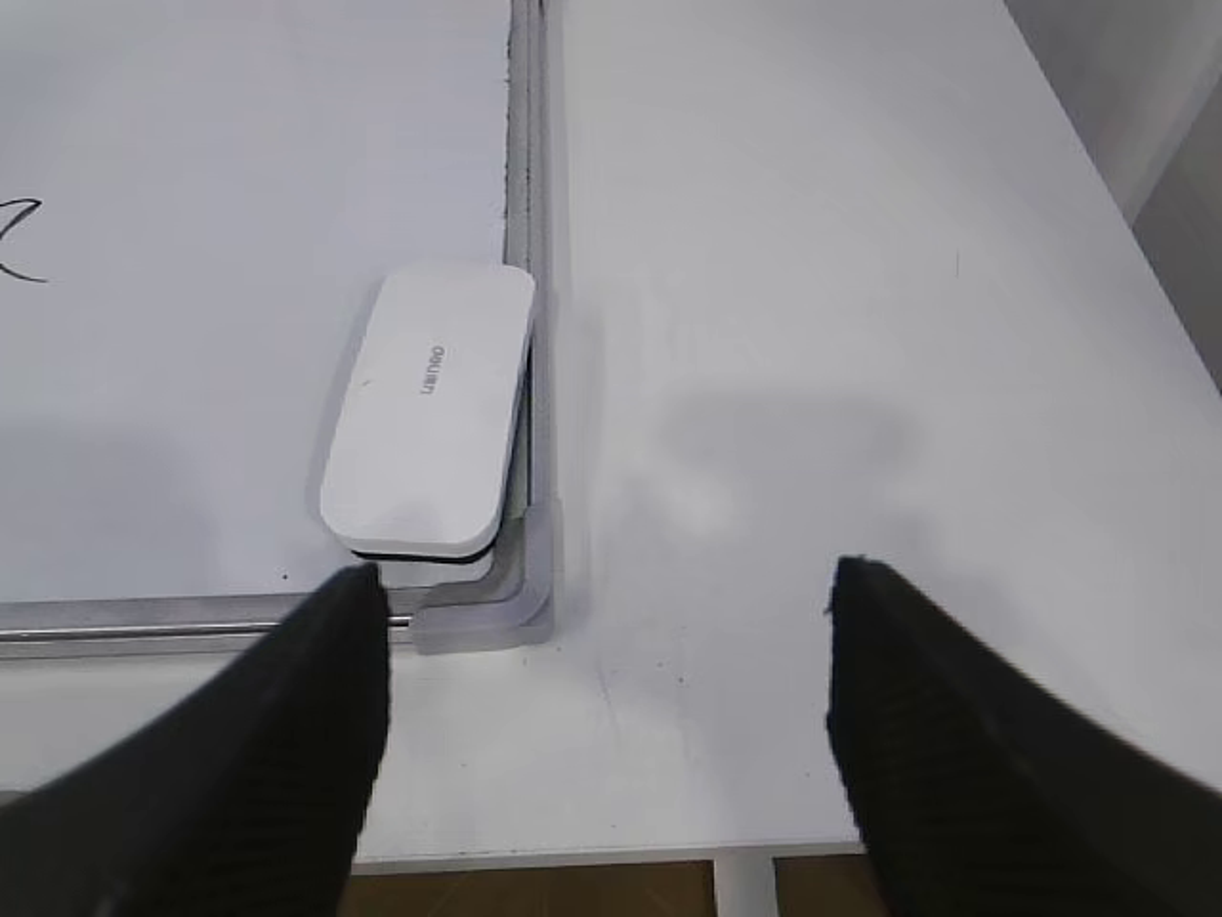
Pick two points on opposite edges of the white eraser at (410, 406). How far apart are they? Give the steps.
Actual span: about 6.2 cm
Edges: (346, 396), (514, 424)
Span in pixels = sqrt((514 - 346)^2 + (424 - 396)^2) = 170 px
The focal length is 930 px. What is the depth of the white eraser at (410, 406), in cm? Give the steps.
Distance = focal length * actual span / span in pixels = 930 * 6.2 / 170 = 33.9 cm
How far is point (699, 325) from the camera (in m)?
0.421
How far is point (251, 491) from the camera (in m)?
0.354
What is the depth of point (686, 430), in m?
0.386
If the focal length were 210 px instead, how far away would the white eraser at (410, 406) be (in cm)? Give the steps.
Distance = focal length * actual span / span in pixels = 210 * 6.2 / 170 = 7.7 cm
